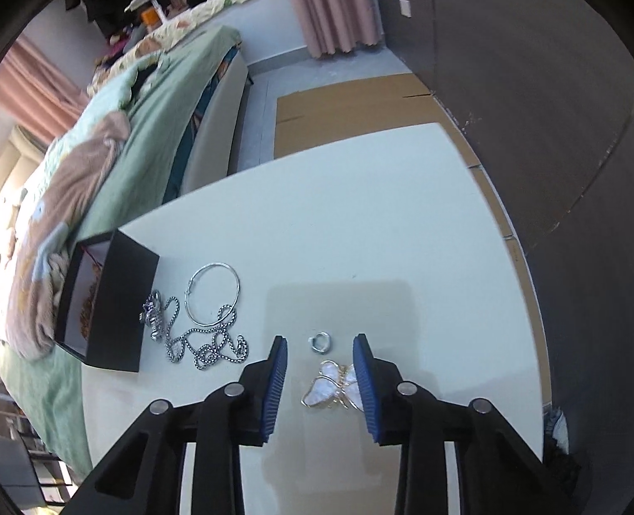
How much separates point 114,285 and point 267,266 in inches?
5.32

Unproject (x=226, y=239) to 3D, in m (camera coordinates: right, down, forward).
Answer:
(-0.075, -0.015, 0.203)

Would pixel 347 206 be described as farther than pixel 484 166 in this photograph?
No

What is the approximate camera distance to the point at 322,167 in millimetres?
205

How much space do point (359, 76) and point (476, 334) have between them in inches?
51.92

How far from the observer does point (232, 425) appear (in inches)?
2.38

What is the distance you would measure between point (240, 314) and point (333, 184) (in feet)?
0.395

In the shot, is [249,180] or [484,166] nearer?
[249,180]

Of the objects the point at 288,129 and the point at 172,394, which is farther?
the point at 288,129

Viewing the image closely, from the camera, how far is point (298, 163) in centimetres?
21.6

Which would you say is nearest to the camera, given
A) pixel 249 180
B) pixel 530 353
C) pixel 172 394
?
pixel 530 353

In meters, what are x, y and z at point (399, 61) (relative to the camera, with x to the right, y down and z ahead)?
(0.442, -1.083, 1.044)

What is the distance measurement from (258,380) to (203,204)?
0.650 feet

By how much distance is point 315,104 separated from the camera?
98.7cm

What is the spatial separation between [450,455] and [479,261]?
0.121 metres

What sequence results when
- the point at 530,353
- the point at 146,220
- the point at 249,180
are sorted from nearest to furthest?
the point at 530,353, the point at 249,180, the point at 146,220

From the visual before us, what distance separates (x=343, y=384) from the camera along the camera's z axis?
0.132 metres

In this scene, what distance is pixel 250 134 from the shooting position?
1010 millimetres

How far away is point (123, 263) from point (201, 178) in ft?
1.662

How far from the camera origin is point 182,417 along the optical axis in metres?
0.064

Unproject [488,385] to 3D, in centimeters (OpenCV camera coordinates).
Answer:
(9.8, 7.1, 10.9)

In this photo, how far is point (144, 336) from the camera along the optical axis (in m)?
0.189

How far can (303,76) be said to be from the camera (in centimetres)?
115.0
